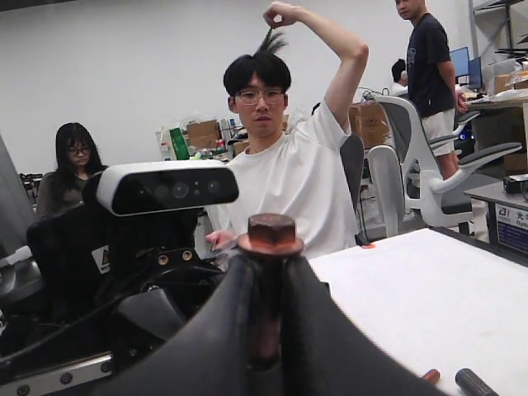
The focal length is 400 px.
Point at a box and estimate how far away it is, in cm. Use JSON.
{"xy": [202, 134], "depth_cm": 356.8}
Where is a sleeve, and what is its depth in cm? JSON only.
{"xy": [322, 127], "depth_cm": 99.1}
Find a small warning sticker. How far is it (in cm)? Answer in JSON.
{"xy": [100, 255], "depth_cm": 23.3}
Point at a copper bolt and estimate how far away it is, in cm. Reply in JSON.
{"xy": [270, 237], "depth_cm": 11.4}
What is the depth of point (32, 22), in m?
3.34
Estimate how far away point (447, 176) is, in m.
1.77
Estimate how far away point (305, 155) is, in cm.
96.6
